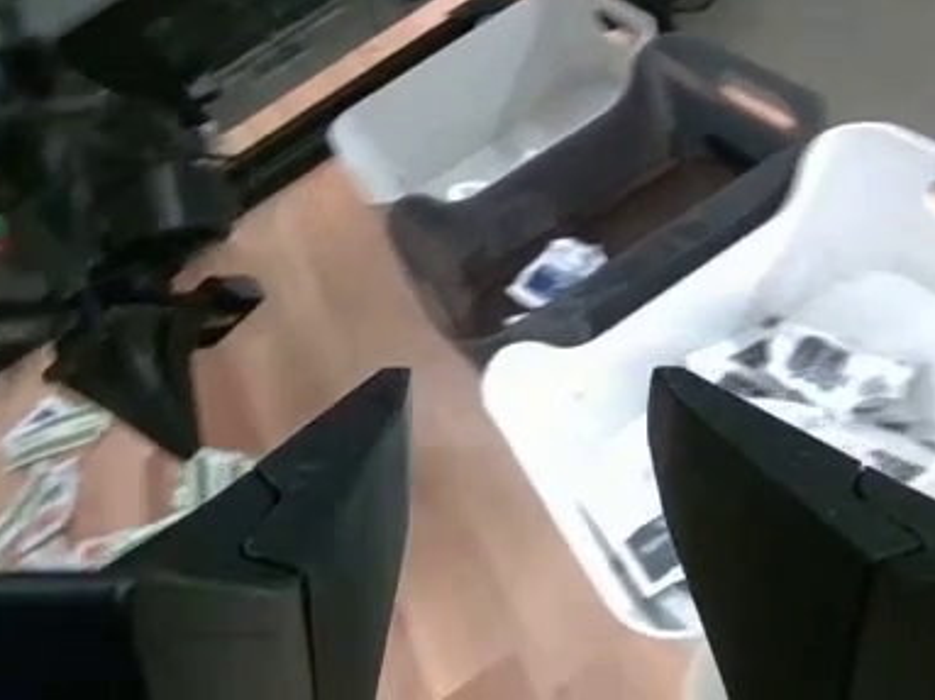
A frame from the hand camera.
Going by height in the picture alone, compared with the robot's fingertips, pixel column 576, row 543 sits lower.
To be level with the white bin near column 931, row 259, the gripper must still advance 8.2 inches.
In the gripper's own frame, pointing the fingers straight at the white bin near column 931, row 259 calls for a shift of 7.2 inches right and 2.3 inches down.
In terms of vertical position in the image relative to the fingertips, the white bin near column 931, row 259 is further up.
